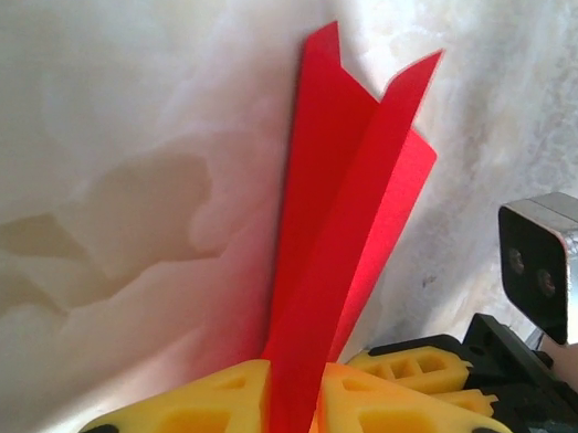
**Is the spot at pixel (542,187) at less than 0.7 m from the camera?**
yep

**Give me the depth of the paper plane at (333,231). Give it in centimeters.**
About 10 cm from the camera.

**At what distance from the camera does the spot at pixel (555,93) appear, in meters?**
It's about 0.26 m away.

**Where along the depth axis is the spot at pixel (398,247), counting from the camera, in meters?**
About 0.17 m.

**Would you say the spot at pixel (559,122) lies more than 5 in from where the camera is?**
yep

